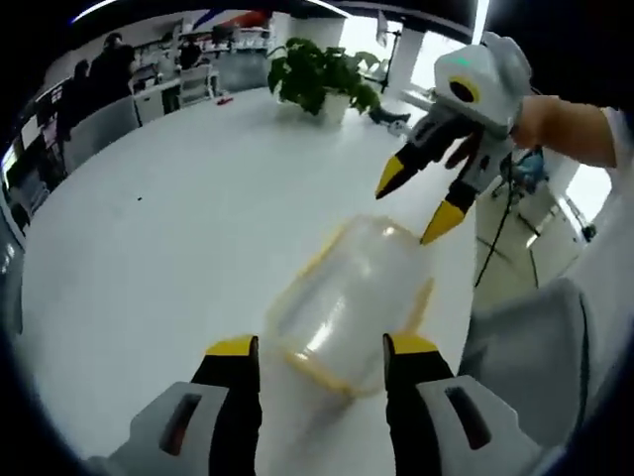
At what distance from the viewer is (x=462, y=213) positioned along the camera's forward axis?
0.15 m

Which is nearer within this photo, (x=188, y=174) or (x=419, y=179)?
(x=188, y=174)

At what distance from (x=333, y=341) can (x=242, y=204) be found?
0.806 feet

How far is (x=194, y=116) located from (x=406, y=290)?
2.879 feet

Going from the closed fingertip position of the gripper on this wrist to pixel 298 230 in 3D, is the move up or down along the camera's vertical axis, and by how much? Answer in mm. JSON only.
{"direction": "up", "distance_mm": 62}

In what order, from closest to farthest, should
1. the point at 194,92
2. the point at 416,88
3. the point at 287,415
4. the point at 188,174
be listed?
the point at 287,415, the point at 188,174, the point at 194,92, the point at 416,88

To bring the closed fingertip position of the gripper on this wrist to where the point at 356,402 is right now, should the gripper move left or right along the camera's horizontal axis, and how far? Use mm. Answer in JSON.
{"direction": "right", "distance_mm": 37}

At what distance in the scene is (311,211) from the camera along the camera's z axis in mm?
334

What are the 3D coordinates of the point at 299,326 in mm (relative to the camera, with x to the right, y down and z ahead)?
(-25, 96, 215)

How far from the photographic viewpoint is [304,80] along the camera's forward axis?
0.48 meters

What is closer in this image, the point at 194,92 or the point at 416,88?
the point at 194,92

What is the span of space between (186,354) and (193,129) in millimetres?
639

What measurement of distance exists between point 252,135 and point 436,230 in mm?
515

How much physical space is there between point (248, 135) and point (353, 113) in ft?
1.65

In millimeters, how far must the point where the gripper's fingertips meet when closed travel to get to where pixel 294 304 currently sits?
114

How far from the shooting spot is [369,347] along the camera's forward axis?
0.21 meters

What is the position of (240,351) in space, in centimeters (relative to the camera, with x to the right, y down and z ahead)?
(-3.8, 5.2, 8.3)

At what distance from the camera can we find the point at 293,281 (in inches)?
9.92

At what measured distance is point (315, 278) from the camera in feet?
0.85

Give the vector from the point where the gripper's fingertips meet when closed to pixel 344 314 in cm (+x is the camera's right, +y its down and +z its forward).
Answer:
(2.8, 3.8, 10.8)

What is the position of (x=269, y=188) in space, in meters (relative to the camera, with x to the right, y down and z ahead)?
(-0.092, -0.088, 0.356)

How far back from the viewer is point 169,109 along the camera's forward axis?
169.8 cm

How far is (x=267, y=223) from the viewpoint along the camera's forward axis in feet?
1.00

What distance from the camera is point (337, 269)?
271mm

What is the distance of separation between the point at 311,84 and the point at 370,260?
0.52 m

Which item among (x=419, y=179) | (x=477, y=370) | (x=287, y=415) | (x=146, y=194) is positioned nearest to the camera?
(x=287, y=415)

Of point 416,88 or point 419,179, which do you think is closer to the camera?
point 419,179
